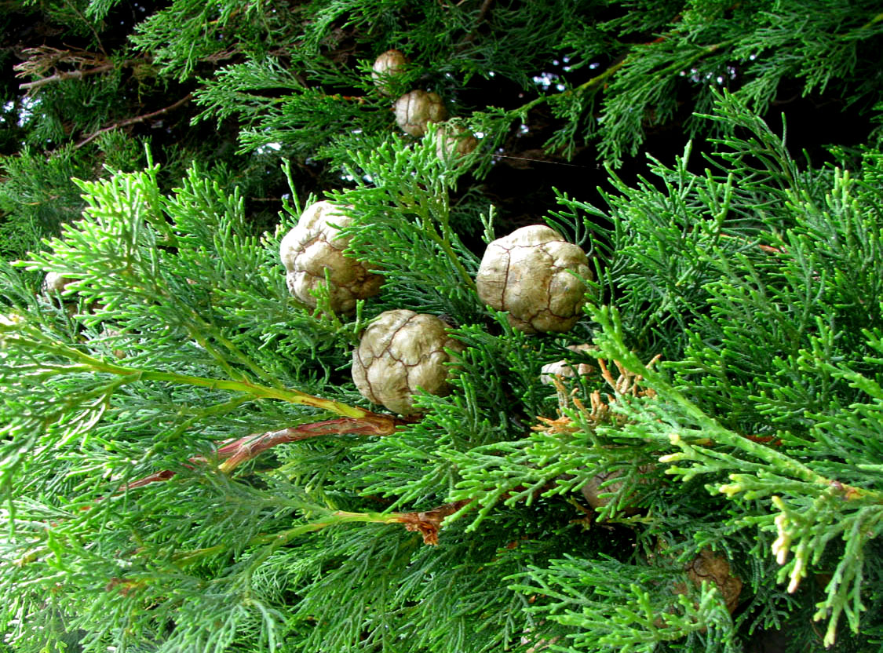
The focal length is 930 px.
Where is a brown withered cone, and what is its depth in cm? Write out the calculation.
Location: (534, 279)
Opposite edges: (485, 250), (581, 305)
Size in pixels = sqrt((581 - 485)^2 + (305 - 250)^2) = 111 px
Real size ≈ 3.1 cm
Distance from the camera = focal length * real size / size in pixels = 930 * 3.1 / 111 = 26.0 cm
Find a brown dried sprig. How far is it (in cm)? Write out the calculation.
Location: (595, 399)
Opposite edges: (532, 428), (661, 357)
Size in pixels = sqrt((661 - 532)^2 + (428 - 357)^2) = 147 px
Real size ≈ 3.6 cm
Distance from the camera = focal length * real size / size in pixels = 930 * 3.6 / 147 = 22.8 cm
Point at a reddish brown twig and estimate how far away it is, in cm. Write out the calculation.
Location: (282, 437)
Opposite edges: (118, 492), (403, 421)
Size in pixels = sqrt((403 - 118)^2 + (492 - 421)^2) = 294 px
Real size ≈ 8.6 cm
Distance from the camera = focal length * real size / size in pixels = 930 * 8.6 / 294 = 27.2 cm
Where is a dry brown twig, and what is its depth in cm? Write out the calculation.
Location: (63, 58)
Opposite edges: (13, 69), (142, 60)
Size in pixels = sqrt((142 - 13)^2 + (69 - 60)^2) = 129 px
Real size ≈ 7.8 cm
Distance from the camera = focal length * real size / size in pixels = 930 * 7.8 / 129 = 56.2 cm
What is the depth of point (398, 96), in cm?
43.6
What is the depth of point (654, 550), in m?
0.259
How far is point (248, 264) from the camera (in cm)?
27.1
